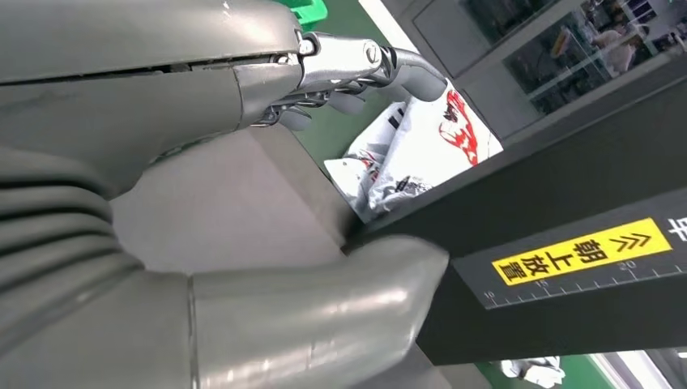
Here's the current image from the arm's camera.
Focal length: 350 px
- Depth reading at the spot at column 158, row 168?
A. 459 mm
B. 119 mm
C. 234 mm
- C
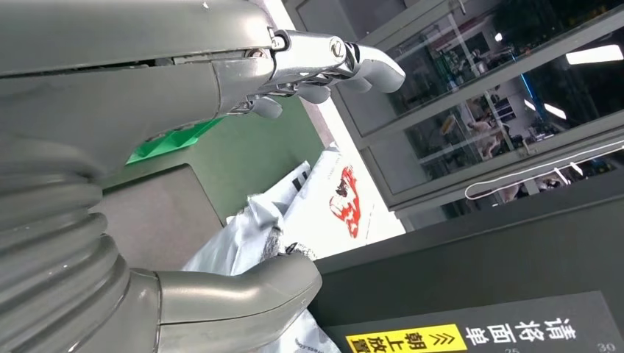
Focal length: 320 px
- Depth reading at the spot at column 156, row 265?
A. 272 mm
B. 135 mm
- A
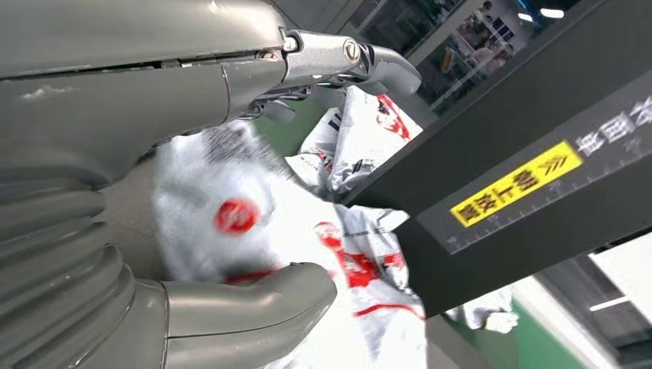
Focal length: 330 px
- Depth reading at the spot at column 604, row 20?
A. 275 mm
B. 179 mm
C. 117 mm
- B
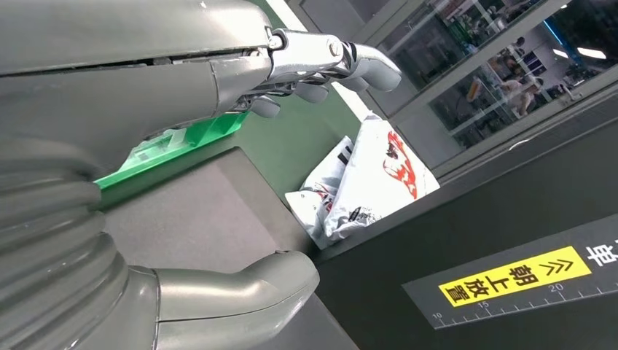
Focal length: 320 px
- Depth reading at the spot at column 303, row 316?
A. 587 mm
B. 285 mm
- B
